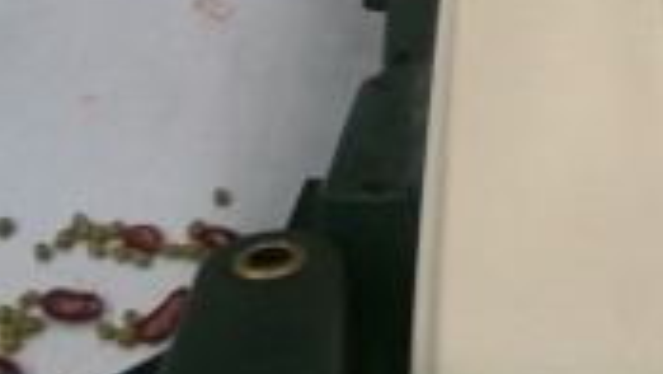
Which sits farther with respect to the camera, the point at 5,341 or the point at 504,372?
the point at 5,341

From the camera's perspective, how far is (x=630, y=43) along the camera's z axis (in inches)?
3.12

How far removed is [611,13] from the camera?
8.2cm

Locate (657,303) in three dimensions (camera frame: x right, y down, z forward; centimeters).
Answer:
(2.7, 1.0, 6.5)

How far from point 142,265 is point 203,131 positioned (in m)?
0.042

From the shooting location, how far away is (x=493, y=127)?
7.7 cm

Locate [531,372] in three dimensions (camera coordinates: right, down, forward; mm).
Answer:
(16, 15, 66)

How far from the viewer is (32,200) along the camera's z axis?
24.6cm

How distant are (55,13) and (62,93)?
1.37 inches

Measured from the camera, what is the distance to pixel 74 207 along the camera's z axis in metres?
0.242

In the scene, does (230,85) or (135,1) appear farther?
(135,1)

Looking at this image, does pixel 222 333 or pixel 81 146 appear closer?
pixel 222 333

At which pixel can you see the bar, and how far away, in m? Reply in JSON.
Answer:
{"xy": [577, 303], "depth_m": 0.067}

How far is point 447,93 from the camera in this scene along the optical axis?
8.1cm

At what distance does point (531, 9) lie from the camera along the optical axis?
8.4 centimetres

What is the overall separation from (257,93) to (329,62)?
0.023 metres

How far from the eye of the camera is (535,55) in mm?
80
